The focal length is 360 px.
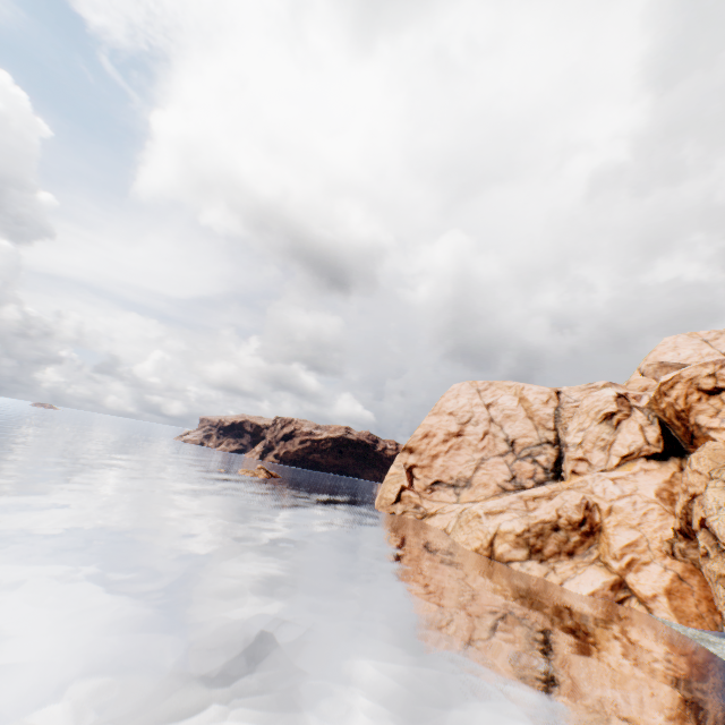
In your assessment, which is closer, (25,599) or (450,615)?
(25,599)

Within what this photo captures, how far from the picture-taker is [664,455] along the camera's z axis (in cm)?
4231

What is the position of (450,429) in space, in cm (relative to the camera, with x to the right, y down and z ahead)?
(1732, 1329, 7150)

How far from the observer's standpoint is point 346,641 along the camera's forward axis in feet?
54.4

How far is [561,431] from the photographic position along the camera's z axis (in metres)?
60.0

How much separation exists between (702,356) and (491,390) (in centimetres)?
3442

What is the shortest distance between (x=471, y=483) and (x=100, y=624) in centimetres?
5720

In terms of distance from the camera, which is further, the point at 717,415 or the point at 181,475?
the point at 181,475

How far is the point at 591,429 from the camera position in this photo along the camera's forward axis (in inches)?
1962

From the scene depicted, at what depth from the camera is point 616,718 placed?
14.5 metres

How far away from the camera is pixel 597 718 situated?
14234 mm

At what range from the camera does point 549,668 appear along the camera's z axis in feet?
57.3

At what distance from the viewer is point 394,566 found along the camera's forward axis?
29266 mm

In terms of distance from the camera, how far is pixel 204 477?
59.4 m

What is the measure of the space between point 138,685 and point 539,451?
62075mm

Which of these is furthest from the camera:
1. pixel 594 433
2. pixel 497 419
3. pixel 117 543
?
pixel 497 419

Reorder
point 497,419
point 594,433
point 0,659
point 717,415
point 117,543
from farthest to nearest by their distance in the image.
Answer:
point 497,419
point 594,433
point 717,415
point 117,543
point 0,659

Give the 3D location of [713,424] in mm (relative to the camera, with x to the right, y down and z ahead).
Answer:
(37176, 6546, 38438)

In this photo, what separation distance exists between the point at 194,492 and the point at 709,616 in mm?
51254

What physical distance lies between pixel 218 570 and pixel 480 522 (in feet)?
100

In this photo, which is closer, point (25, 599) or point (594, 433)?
point (25, 599)

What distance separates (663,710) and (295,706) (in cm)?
1600

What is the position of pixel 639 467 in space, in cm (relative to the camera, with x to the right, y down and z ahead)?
(3176, 1201, 4156)
